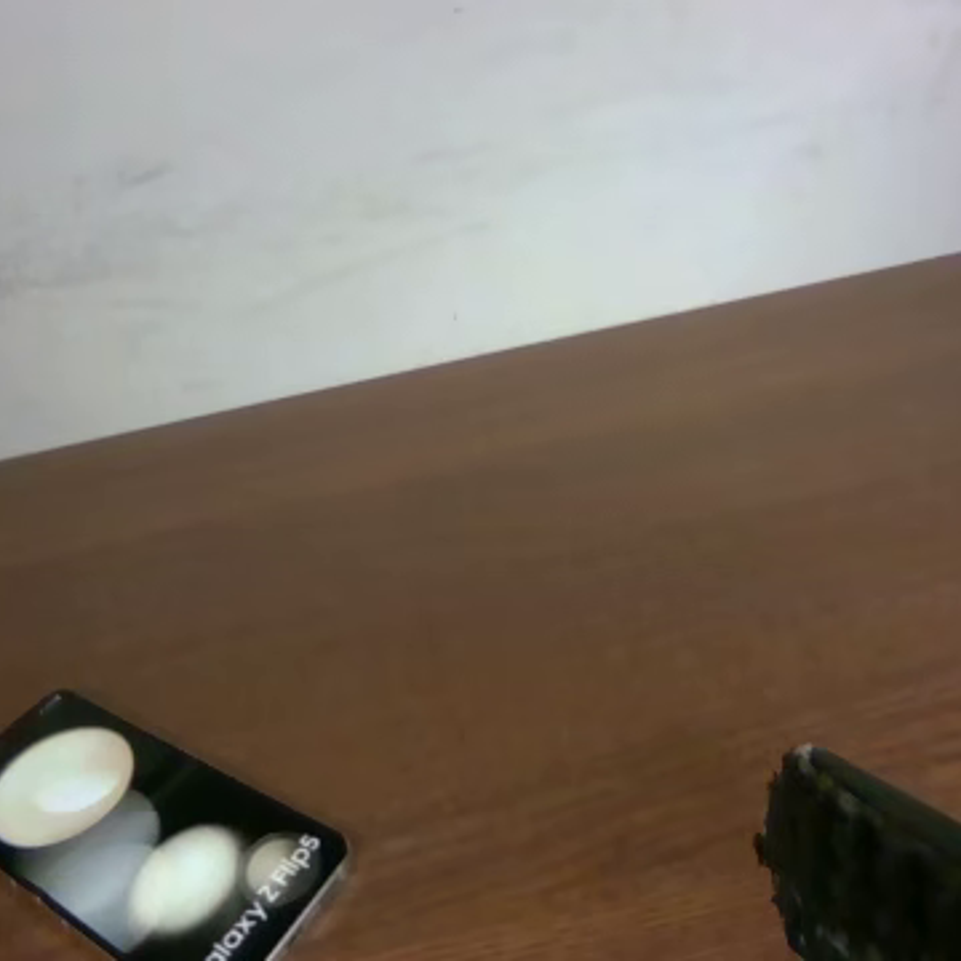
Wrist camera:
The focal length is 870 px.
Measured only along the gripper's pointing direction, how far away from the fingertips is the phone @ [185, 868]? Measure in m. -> 0.130 meters
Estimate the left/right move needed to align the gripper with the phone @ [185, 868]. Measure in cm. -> 6.4 centimeters to the left
